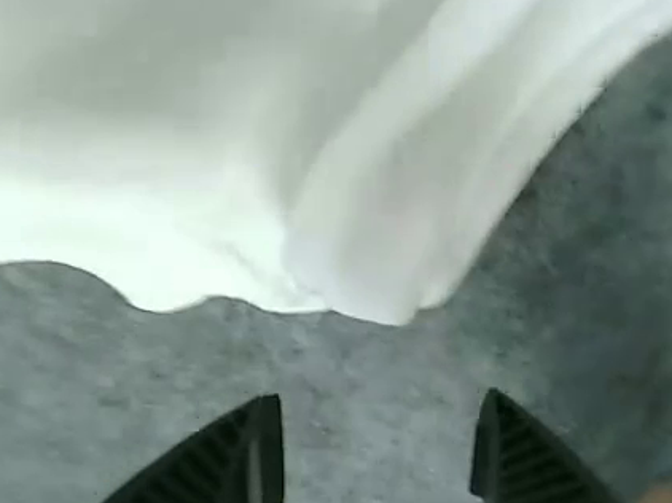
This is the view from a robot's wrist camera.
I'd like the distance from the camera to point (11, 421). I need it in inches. 8.7 in
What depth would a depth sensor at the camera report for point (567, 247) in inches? 8.0 in
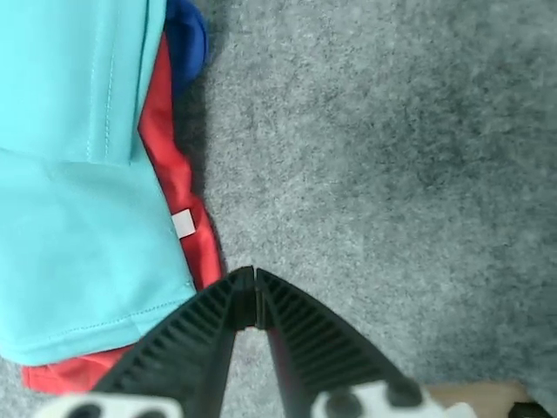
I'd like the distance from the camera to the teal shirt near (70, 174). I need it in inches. 6.7 in
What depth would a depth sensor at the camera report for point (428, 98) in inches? 7.5 in
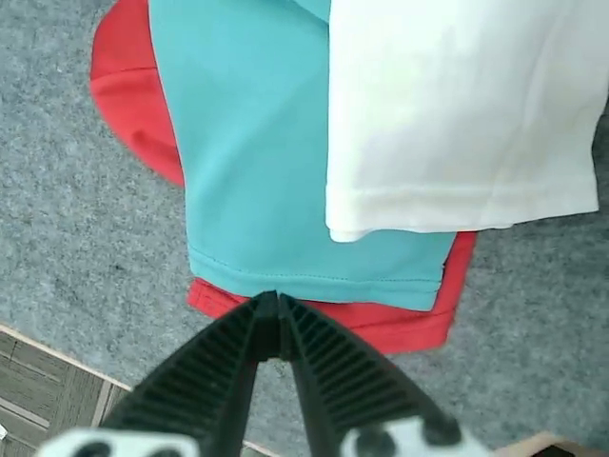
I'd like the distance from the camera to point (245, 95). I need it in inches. 6.8 in
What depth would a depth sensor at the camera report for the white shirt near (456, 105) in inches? 6.5 in
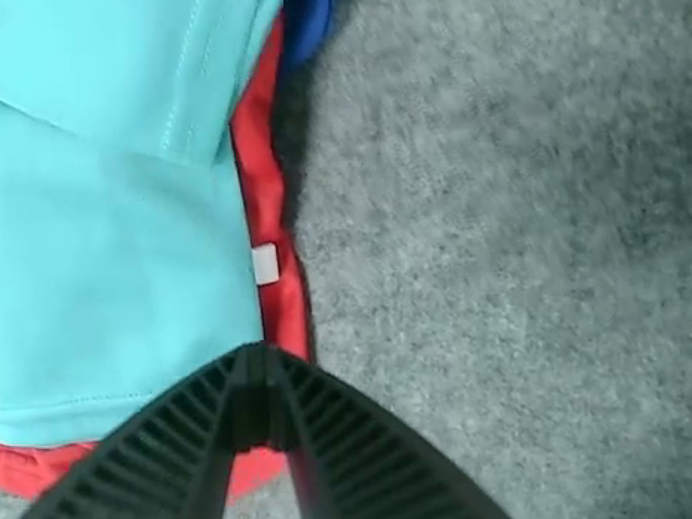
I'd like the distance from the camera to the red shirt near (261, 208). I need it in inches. 9.4 in
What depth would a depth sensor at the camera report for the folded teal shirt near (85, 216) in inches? 8.6 in
